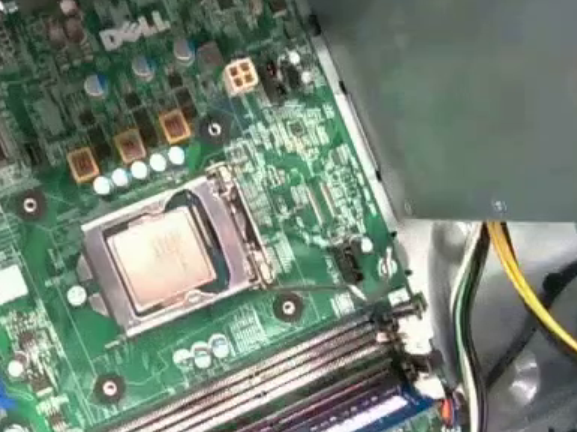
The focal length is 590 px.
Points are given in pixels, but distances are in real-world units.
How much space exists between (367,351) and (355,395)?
0.079 feet

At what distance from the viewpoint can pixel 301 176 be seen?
1.050 feet

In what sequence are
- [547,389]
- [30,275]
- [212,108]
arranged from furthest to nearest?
[547,389], [212,108], [30,275]

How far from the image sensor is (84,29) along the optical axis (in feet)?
0.979

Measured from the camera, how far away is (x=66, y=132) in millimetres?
294

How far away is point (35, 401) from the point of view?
0.935ft

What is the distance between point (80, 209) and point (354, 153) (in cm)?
14.8

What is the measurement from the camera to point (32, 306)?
0.943 feet

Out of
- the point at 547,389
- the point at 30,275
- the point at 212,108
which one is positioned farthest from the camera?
the point at 547,389

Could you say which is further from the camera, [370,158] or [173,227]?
[370,158]

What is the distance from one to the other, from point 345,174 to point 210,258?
86 mm

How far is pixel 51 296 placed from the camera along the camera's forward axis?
11.40 inches

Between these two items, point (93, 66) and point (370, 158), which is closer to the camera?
point (93, 66)

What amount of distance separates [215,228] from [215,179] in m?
0.026

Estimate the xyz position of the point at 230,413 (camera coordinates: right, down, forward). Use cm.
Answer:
(-3.1, 10.3, 30.7)

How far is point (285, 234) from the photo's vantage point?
0.316 m

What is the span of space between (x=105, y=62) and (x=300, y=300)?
0.531ft

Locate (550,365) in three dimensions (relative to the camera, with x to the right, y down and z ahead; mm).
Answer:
(145, 84, 349)

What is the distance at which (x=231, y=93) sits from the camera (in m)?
0.313

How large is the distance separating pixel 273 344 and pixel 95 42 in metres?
0.184

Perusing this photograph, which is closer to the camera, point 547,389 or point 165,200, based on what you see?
point 165,200

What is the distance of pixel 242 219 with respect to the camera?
0.309 m

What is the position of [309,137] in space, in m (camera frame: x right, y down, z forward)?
(0.011, -0.042, 0.322)
